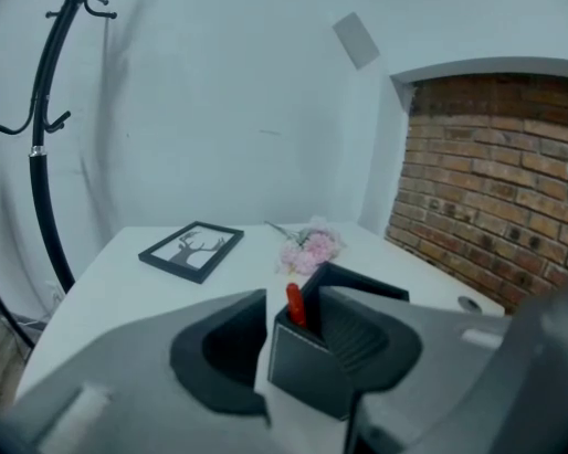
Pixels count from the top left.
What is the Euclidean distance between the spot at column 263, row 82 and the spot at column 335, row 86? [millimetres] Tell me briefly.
roughly 310 mm
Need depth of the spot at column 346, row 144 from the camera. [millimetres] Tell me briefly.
Close to 638 mm.
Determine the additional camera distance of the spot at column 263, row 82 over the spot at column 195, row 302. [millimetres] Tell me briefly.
About 206 mm.
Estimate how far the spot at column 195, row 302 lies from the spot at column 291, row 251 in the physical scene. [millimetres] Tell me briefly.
Around 187 mm.
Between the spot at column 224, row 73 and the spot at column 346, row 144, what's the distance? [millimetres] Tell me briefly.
They're about 542 mm apart.
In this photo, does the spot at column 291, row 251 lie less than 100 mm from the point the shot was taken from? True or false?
false
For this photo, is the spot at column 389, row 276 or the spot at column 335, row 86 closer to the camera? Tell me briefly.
The spot at column 389, row 276 sits closer.
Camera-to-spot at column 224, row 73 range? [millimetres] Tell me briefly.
About 375 mm.
